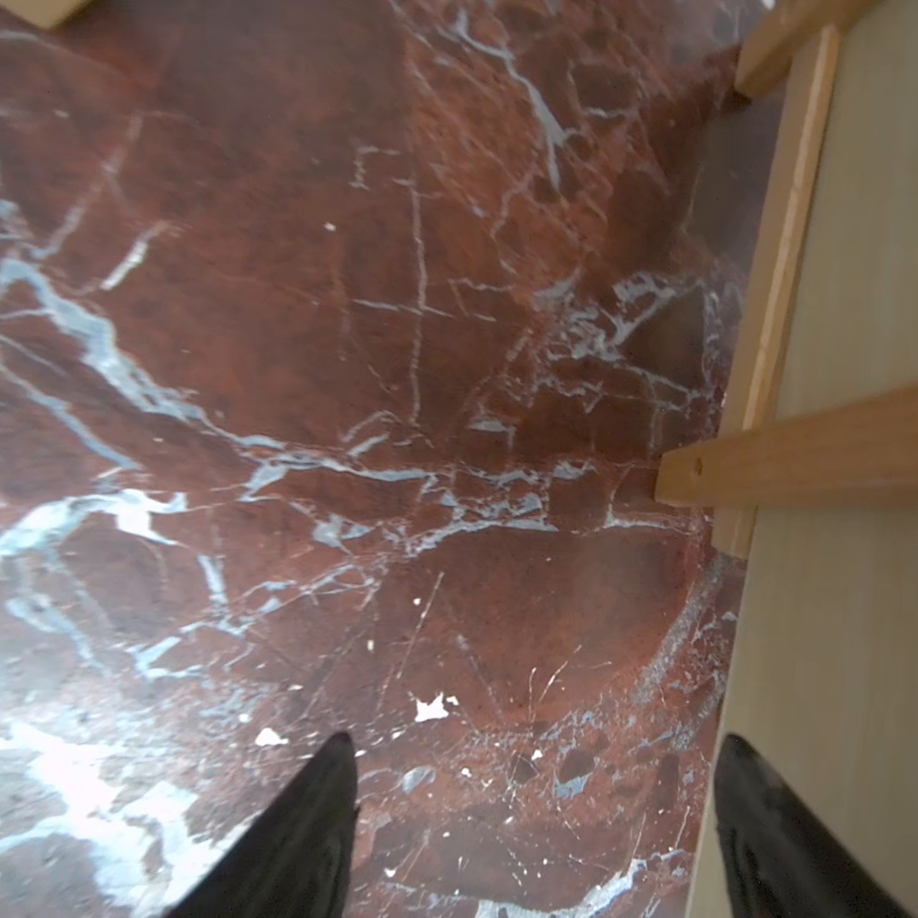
| sideways offset of the narrow wooden strip near (812, 78) from fingertips (cm) | 8.8 right |
| Up/down (gripper camera) from the tool axis to the narrow wooden strip near (812, 78) | up |
